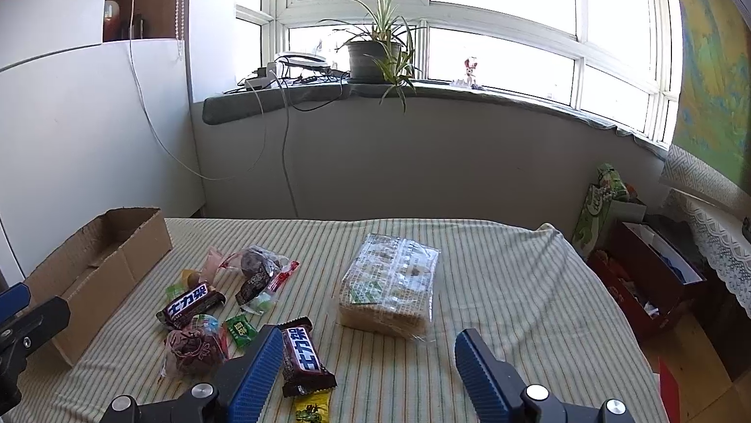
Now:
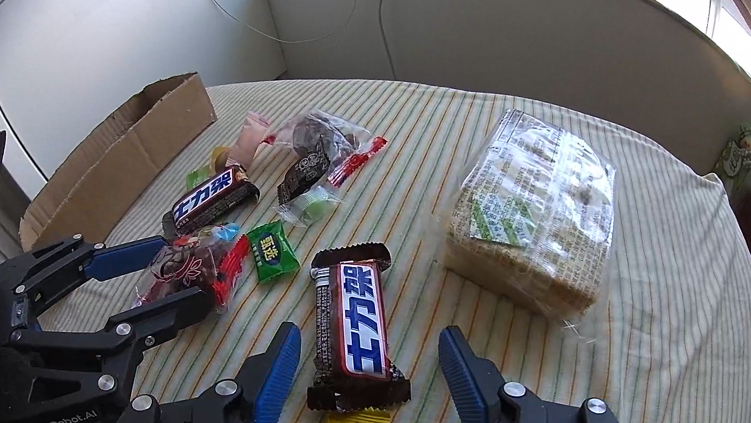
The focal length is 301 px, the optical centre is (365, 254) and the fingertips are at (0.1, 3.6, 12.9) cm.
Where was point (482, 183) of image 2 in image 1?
[352, 276]
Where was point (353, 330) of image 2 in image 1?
[300, 353]
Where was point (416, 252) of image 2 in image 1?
[325, 320]
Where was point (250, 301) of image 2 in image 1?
[234, 357]
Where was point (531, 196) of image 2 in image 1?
[379, 278]
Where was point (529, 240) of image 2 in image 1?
[379, 298]
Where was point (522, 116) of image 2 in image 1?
[375, 236]
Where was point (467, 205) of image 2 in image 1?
[346, 288]
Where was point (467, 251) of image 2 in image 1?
[349, 311]
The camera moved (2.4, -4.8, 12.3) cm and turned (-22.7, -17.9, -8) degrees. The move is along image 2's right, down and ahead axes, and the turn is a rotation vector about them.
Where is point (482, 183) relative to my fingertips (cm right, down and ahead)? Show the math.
Match in image 1: (352, 276)
Lens distortion: too large to triangulate
Depth ≈ 12.6 cm
Right of the camera ≈ 5.3 cm
Down from the camera ≈ -3.2 cm
From the fingertips = (right, down, depth) - fingertips = (5.3, -3.2, 12.6) - (0.1, 3.6, 12.9) = (5.2, -6.8, -0.3) cm
Would the fingertips close on that exact spot? no
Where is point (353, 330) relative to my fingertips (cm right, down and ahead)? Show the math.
Match in image 1: (300, 353)
Lens distortion: too large to triangulate
Depth ≈ 11.5 cm
Right of the camera = (x - centre x) × depth / focal length = (353 - 365) × 11.5 / 301 = -0.5 cm
Down from the camera = (y - centre y) × depth / focal length = (330 - 254) × 11.5 / 301 = 2.9 cm
From the fingertips = (right, down, depth) - fingertips = (-0.5, 2.9, 11.5) - (0.1, 3.6, 12.9) = (-0.6, -0.7, -1.4) cm
Would the fingertips close on that exact spot? maybe
